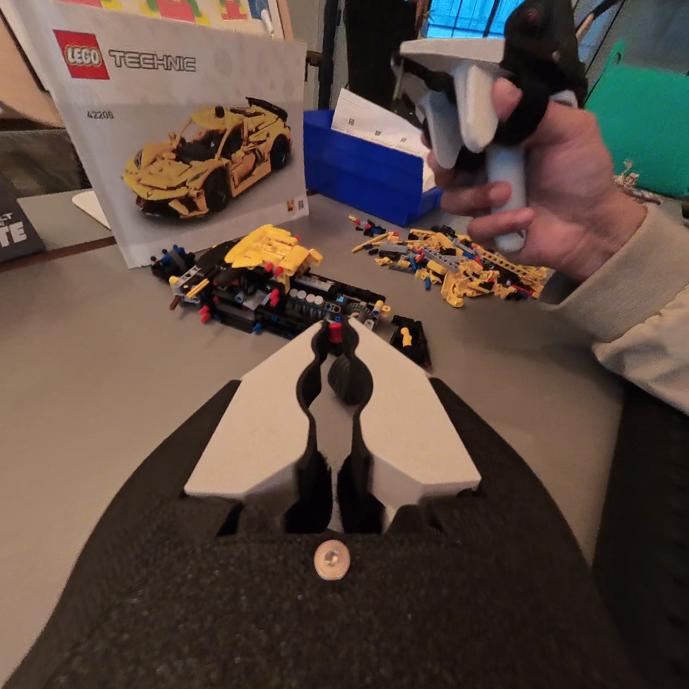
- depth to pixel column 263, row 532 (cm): 6
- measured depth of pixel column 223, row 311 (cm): 28
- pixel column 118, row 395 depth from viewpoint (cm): 21
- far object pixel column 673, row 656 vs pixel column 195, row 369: pixel column 195, row 369
